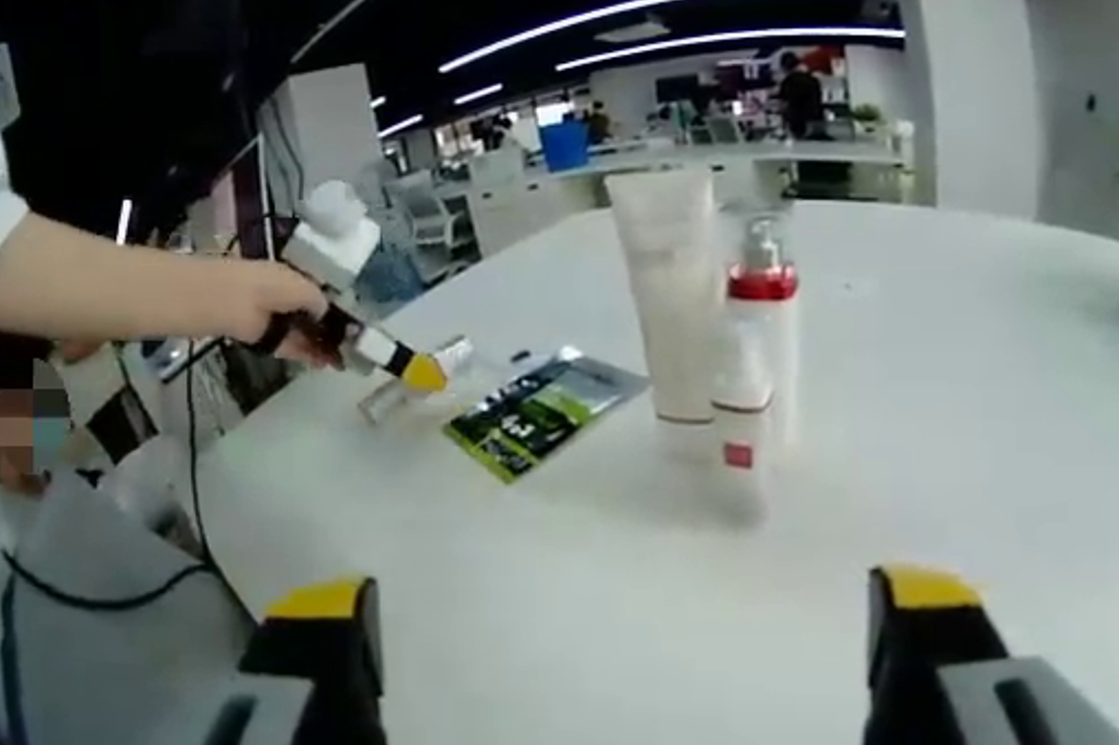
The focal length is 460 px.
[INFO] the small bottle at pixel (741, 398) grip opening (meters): 0.028
